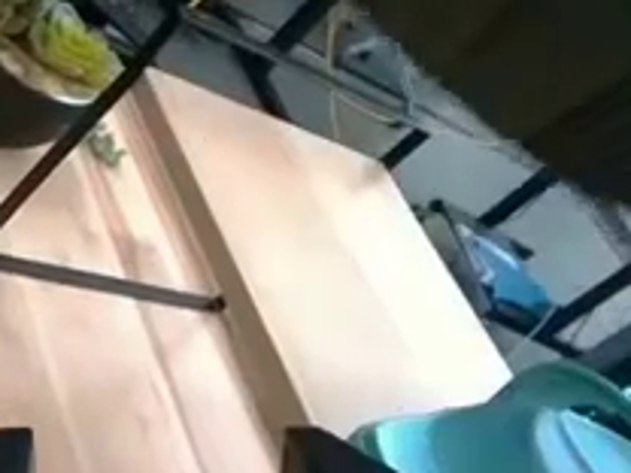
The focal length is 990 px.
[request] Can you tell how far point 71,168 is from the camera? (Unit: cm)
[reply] roughly 63.3 centimeters
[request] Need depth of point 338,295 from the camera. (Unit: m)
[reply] roughly 0.439 meters
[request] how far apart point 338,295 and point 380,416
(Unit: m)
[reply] roughly 0.064 meters
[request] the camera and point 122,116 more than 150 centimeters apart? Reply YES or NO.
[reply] NO
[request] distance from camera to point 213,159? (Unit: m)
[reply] roughly 0.438 meters
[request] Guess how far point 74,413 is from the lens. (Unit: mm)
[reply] roughly 485 millimeters
